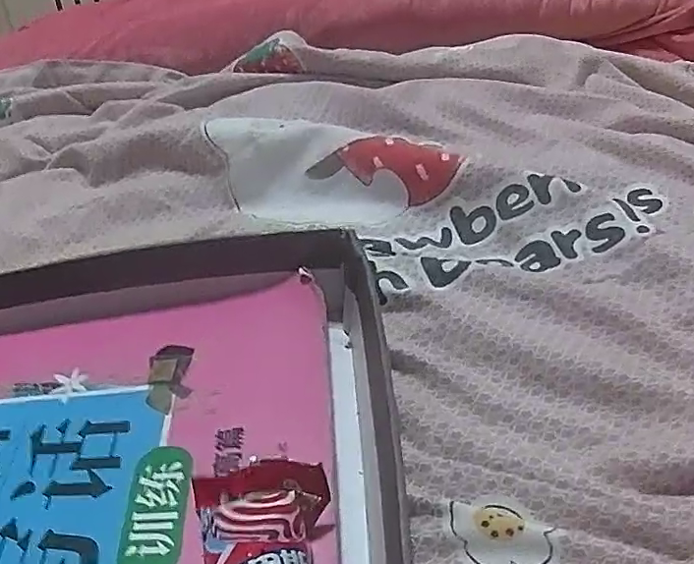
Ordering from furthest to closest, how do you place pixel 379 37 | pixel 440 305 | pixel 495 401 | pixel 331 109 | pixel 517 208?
pixel 379 37 → pixel 331 109 → pixel 517 208 → pixel 440 305 → pixel 495 401

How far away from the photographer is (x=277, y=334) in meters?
0.228

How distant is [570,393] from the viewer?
19.1 cm

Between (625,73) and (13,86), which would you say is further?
(13,86)

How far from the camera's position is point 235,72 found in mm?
478

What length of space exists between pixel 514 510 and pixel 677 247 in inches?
5.79

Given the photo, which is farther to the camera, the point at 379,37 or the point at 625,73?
the point at 379,37

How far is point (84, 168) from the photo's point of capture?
38.0 centimetres

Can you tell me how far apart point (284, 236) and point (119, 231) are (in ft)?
0.419

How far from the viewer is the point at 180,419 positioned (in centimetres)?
19.9

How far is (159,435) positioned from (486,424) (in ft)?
0.357

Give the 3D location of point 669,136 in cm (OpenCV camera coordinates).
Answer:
(21.4, -11.1, 35.8)

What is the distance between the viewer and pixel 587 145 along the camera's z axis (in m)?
0.353

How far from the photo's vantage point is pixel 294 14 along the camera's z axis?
22.99 inches

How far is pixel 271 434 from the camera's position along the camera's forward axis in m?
0.188

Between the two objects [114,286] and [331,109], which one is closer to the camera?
[114,286]

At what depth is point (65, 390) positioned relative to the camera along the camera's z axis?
215mm

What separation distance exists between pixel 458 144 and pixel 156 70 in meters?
0.346

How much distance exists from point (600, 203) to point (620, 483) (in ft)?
0.442

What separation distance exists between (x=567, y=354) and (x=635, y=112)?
259mm

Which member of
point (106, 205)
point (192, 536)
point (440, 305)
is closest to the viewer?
point (192, 536)

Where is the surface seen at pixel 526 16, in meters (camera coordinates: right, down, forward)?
(0.209, -0.319, 0.634)

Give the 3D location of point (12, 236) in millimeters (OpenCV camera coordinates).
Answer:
(-192, -37, 318)
